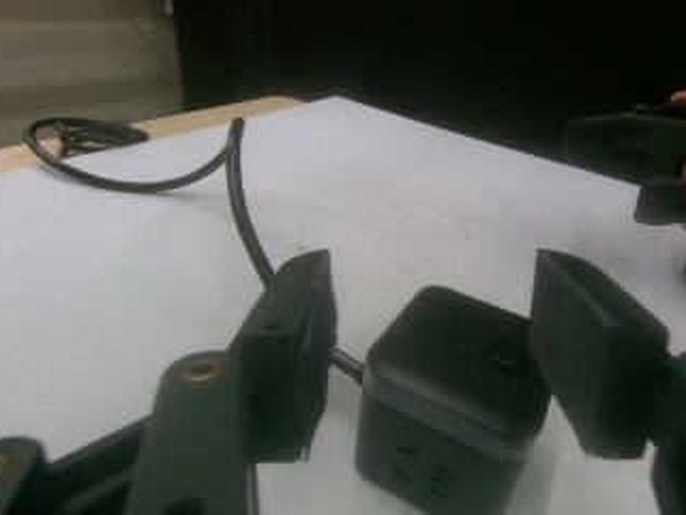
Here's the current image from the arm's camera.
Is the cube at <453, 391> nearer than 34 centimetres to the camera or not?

Yes.

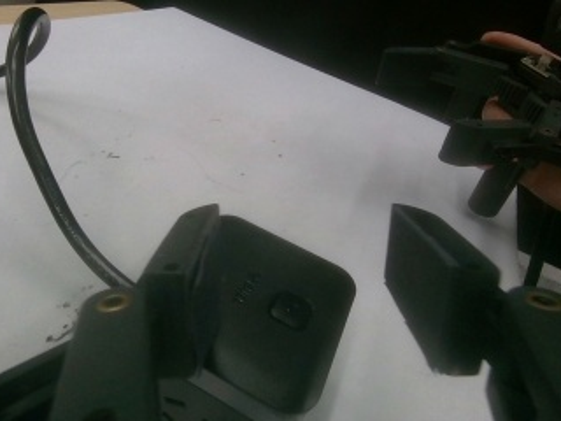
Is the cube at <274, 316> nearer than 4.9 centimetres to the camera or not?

No.

